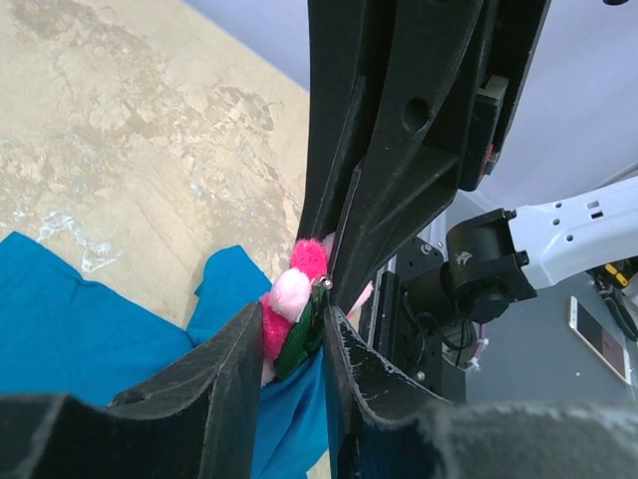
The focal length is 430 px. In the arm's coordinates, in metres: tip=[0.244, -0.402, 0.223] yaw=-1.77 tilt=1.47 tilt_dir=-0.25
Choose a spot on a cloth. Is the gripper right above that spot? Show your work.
Cloth: at (29, 329)
Going straight down, the gripper lands at: (294, 312)
Error right in the picture ~ -0.086 m
Error up in the picture ~ 0.049 m (as if seen from straight overhead; perspective puts the point's pixel below the landing spot)
Picture right, in the arm's axes = (cos(yaw), sin(yaw)) = (cos(-1.77), sin(-1.77)) = (-0.198, -0.980)
Picture up, in the arm's axes = (-sin(yaw), cos(yaw)) = (0.980, -0.198)
Move = error right * picture right + error up * picture up = -0.086 * (-0.198, -0.980) + 0.049 * (0.980, -0.198) = (0.065, 0.075) m
Target = tip + move = (0.244, -0.402) + (0.065, 0.075) = (0.309, -0.327) m
Distance to move = sqrt(0.065**2 + 0.075**2) = 0.099 m
Lined up (within 0.02 m)? 0.099 >= 0.02, so no
